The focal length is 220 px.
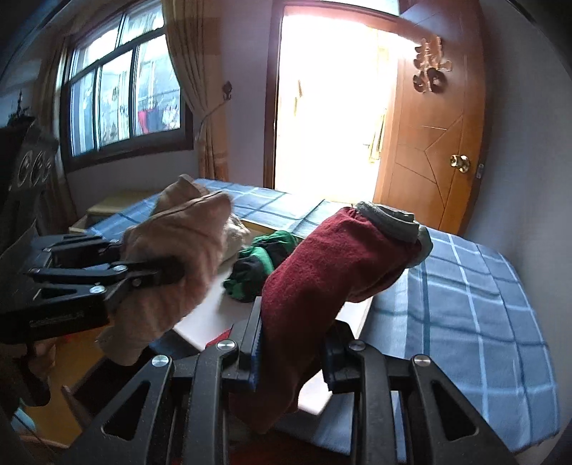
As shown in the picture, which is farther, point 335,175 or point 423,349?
point 335,175

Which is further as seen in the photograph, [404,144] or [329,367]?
[404,144]

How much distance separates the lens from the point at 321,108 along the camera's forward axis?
227.5 cm

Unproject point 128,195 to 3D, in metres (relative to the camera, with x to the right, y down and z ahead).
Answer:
(-1.277, -0.407, 1.385)

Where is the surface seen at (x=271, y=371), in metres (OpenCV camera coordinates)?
(-0.008, 0.055, 0.086)

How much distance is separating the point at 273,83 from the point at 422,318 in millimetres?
1371

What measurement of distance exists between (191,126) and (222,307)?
140.3cm

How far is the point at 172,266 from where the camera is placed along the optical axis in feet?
0.421

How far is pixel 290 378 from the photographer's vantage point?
8.5 cm

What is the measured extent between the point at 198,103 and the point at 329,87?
5.936 feet

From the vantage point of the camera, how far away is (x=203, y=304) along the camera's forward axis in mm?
281

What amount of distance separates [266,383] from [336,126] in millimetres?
2861

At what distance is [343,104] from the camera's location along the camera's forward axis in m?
2.237

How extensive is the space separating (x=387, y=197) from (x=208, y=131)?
1187 mm

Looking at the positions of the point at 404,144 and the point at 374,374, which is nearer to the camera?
the point at 374,374

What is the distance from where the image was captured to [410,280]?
33.8 centimetres

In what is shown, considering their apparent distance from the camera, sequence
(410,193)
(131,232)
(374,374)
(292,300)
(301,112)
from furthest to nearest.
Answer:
(301,112), (410,193), (131,232), (292,300), (374,374)

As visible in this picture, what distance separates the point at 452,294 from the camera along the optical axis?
30.8cm

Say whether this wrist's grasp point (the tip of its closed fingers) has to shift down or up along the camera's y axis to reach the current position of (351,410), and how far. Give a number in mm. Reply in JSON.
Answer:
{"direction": "down", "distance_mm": 125}

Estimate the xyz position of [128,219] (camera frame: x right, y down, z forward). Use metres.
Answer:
(-0.441, -0.074, 0.486)

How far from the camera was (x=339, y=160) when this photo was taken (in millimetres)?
2626

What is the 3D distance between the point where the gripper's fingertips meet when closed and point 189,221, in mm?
87

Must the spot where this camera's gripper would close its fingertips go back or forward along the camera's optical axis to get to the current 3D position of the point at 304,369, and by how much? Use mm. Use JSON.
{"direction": "back", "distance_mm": 39}

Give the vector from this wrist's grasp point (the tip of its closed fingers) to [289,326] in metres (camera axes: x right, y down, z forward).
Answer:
(-0.001, -0.002, -0.038)

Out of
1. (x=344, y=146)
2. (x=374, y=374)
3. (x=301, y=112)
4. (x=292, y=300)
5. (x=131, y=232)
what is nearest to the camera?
(x=374, y=374)

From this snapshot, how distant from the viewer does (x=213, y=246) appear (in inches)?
5.98

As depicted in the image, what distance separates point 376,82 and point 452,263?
2.751m
